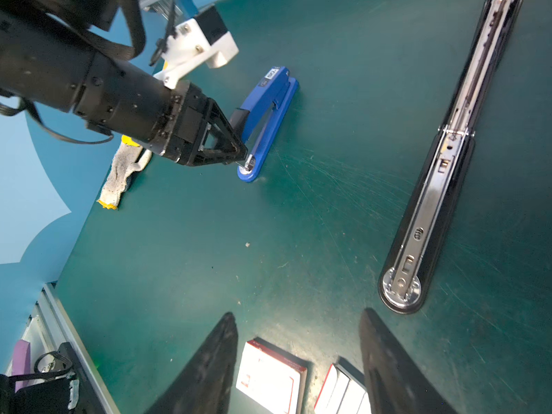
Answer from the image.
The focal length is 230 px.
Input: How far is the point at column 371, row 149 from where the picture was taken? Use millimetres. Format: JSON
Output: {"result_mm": 238}
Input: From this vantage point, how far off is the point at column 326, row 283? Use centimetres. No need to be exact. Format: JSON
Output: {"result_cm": 23}
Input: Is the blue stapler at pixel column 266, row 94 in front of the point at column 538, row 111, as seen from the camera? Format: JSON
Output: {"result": false}
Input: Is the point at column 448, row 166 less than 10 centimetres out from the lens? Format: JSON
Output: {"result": false}
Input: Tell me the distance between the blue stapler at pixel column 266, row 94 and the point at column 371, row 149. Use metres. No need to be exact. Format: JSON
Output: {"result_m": 0.14}
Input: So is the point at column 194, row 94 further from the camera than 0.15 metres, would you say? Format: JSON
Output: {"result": true}
